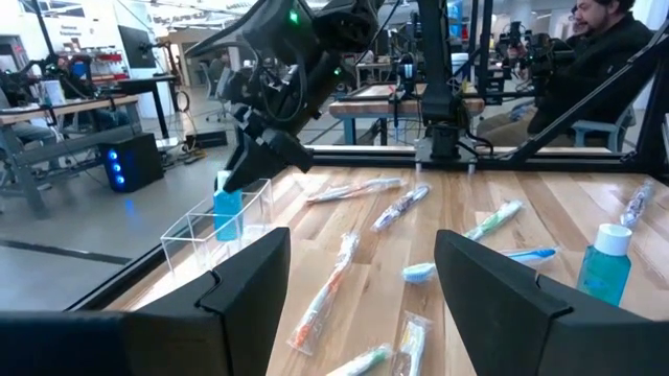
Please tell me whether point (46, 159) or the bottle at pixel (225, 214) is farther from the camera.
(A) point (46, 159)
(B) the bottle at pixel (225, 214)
A
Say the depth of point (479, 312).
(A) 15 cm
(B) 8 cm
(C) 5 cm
B
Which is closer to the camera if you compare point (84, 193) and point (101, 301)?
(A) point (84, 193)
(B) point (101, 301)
B
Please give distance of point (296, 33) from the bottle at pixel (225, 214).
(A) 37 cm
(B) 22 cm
B
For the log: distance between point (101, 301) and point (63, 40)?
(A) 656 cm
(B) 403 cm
B
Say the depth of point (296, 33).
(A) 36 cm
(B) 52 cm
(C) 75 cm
A
